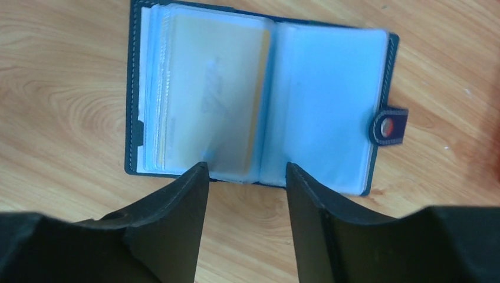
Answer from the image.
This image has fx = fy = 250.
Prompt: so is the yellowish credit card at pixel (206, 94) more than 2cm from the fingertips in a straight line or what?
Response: Yep.

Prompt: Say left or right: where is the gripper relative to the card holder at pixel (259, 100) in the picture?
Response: Left.

